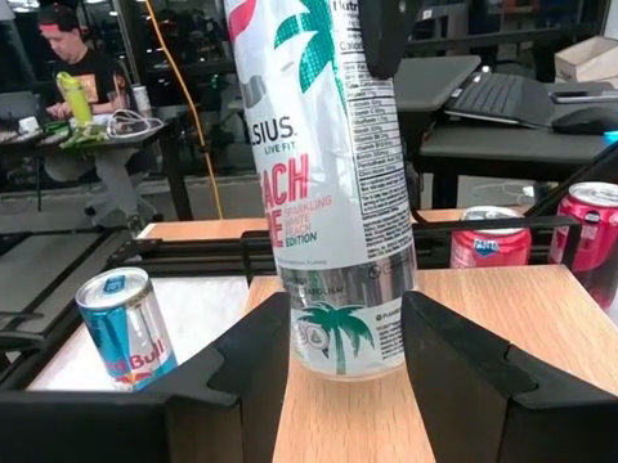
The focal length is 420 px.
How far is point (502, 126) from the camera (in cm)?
79.8
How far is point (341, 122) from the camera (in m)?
0.138
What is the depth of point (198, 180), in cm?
324.5
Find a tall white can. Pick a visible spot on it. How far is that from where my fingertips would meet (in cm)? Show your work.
Where the fingertips would meet: pixel (343, 308), depth ≈ 11.0 cm
Tall white can: pixel (332, 193), depth ≈ 14.1 cm
Ahead = object depth − fingertip depth = 14.1 − 11.0 = 3.1 cm
Right of the fingertips ≈ -0.1 cm
Down from the fingertips ≈ -3.3 cm
Straight-line distance = √(ahead² + right² + down²) = √(3.1² + (-0.1)² + (-3.3)²) = 4.5 cm
